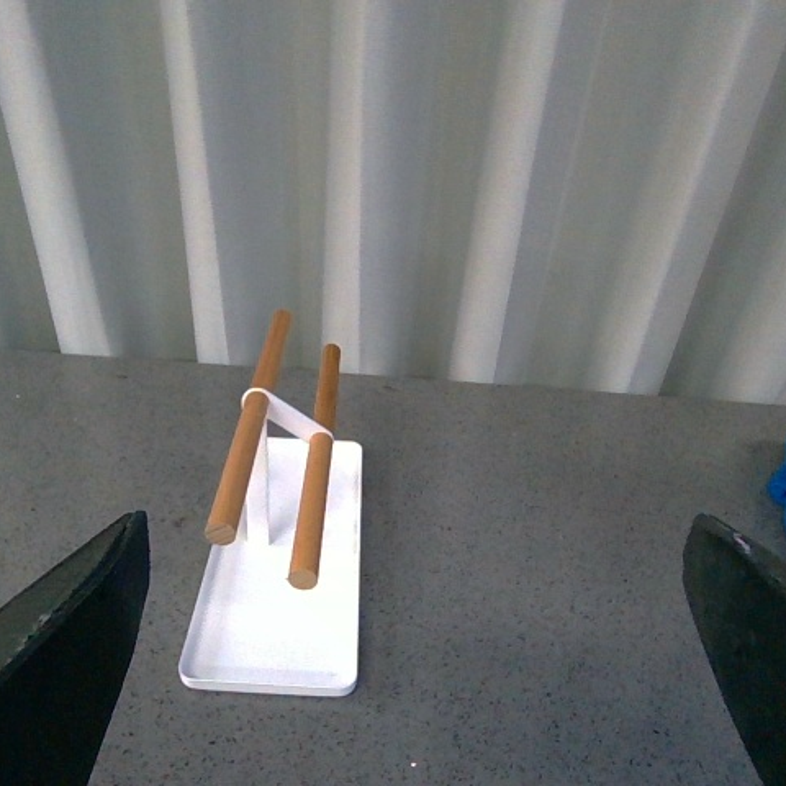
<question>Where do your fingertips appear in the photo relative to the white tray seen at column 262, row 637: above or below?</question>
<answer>The fingertips appear above the white tray seen at column 262, row 637 in the photo.</answer>
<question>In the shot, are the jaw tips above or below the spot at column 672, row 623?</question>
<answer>The jaw tips appear above the spot at column 672, row 623 in the shot.</answer>
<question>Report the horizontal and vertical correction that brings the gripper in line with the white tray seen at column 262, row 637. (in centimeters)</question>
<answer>Go 6 centimetres left and 27 centimetres down.</answer>
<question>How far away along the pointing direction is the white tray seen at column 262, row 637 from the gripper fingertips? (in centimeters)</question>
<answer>Still 21 centimetres.</answer>
